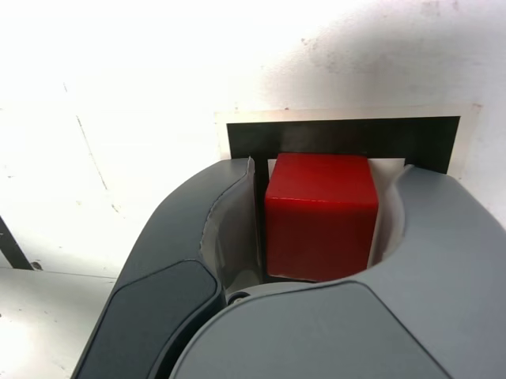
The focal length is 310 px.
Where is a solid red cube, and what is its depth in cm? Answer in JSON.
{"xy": [320, 195], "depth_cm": 11.2}
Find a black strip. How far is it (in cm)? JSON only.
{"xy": [13, 257], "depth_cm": 23.0}
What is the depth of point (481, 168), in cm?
13.0
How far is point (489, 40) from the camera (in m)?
0.11
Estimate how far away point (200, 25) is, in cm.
12.4
